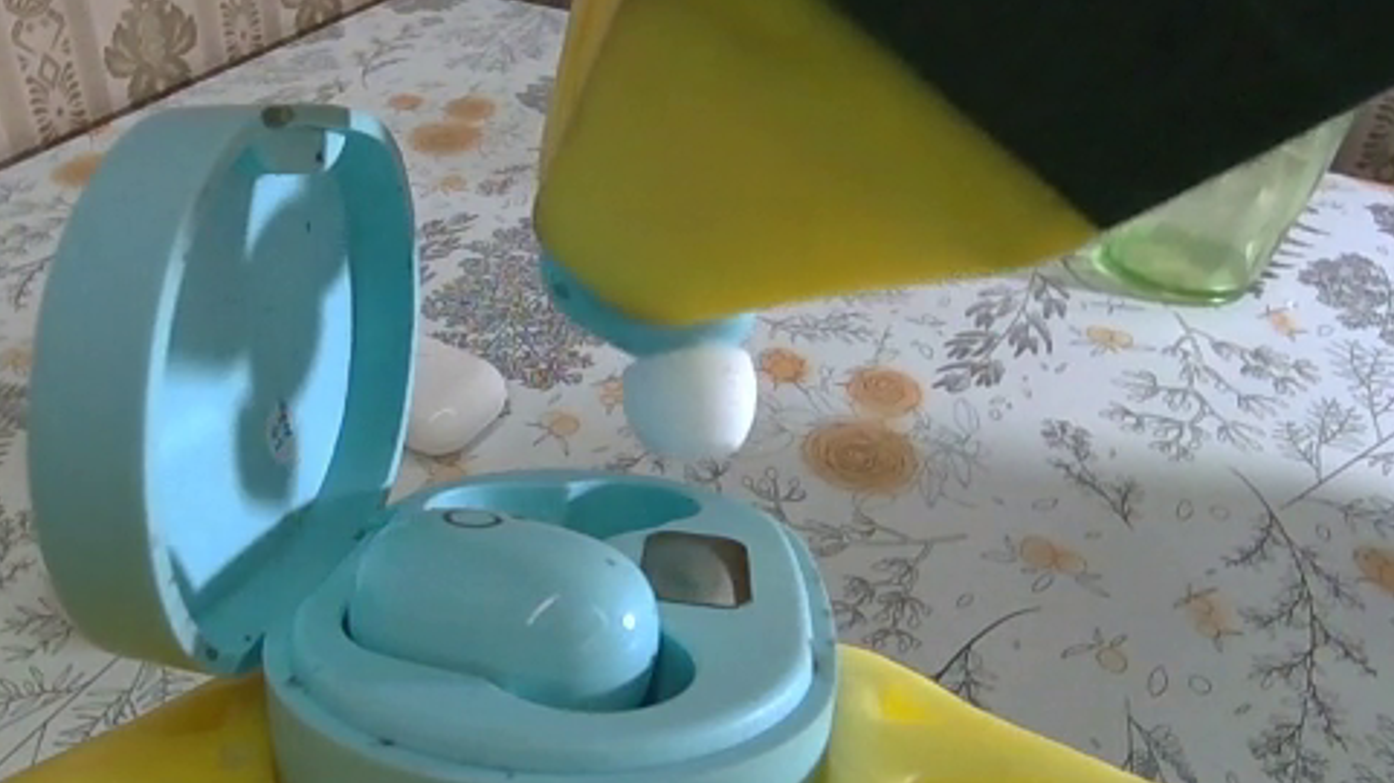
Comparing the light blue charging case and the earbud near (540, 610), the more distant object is the light blue charging case.
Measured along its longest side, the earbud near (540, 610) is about 2.0 centimeters.
